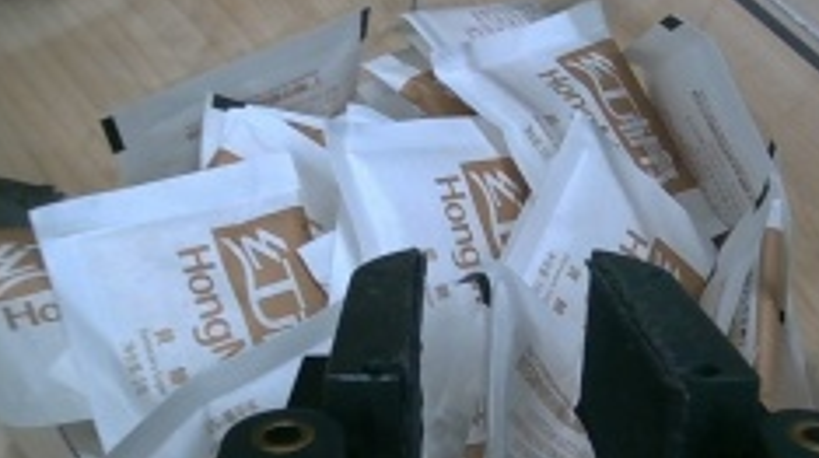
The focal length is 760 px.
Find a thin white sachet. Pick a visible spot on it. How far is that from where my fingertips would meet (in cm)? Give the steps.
Where the fingertips would meet: at (499, 323), depth ≈ 11.2 cm
Thin white sachet: at (180, 277), depth ≈ 14.1 cm
Forward = object depth - fingertip depth = 14.1 - 11.2 = 2.9 cm
Right of the fingertips ≈ -5.7 cm
Down from the fingertips ≈ -0.6 cm
Total distance = √(forward² + right² + down²) = √(2.9² + (-5.7)² + (-0.6)²) = 6.4 cm
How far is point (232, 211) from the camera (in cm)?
15.0
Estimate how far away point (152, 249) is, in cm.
14.2
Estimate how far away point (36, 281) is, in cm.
14.6
